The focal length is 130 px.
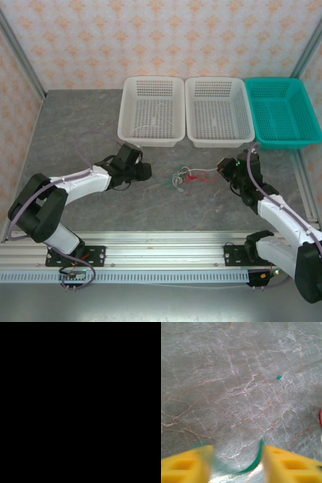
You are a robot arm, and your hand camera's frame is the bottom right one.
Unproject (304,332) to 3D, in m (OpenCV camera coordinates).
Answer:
(0.091, -0.101, 0.192)

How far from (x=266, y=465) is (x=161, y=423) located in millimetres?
93

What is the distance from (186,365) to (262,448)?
0.392 feet

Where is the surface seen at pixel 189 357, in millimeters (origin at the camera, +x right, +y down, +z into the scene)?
(-50, -44, 125)

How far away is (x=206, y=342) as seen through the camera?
133mm

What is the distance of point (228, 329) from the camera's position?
0.471 ft

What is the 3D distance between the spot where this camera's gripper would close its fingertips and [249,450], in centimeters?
5.6

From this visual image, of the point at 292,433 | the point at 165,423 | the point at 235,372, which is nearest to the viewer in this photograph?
the point at 165,423

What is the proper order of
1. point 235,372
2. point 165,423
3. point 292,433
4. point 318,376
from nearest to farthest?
point 165,423
point 235,372
point 292,433
point 318,376

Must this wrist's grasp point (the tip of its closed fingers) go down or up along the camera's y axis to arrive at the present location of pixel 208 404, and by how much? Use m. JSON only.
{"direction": "up", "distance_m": 0.032}

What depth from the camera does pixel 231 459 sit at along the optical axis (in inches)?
5.37

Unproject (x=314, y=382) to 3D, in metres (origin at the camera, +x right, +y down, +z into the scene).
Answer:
(0.105, -0.029, 0.194)

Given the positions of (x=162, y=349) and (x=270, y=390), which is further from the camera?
(x=270, y=390)

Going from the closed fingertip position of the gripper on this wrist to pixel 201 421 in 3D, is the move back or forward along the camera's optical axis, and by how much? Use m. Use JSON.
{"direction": "forward", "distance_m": 0.033}

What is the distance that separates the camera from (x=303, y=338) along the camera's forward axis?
190 millimetres

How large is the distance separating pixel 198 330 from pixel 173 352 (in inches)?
1.38

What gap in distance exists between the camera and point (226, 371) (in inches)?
5.50

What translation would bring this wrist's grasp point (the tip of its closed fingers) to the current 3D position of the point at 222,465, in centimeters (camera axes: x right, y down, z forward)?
(-1.6, 2.9, 3.9)

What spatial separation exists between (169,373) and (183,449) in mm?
71

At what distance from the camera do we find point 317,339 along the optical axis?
202mm

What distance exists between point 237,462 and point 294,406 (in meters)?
0.10

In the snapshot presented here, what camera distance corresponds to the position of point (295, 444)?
172 millimetres

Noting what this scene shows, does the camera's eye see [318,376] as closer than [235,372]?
No

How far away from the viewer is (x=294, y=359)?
0.594 feet

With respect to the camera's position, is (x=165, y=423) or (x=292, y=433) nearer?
(x=165, y=423)

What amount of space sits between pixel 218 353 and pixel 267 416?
0.293ft

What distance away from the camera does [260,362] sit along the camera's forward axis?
158 millimetres
